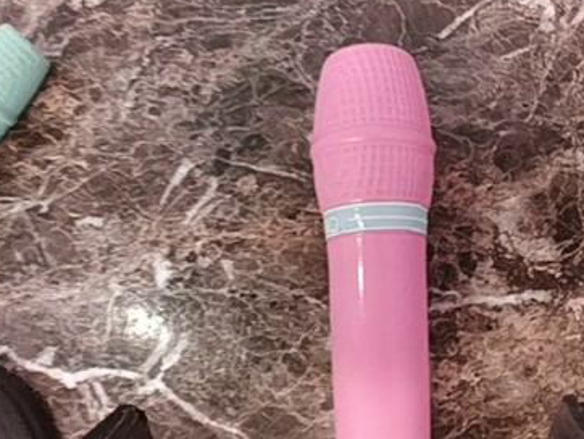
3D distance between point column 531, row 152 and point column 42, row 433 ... 246 mm
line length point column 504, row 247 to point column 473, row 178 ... 31 mm
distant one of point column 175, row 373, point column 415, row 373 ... Point column 175, row 373
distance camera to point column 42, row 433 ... 225 mm
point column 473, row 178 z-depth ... 211 mm
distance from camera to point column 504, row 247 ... 202 mm
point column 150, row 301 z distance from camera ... 236 mm
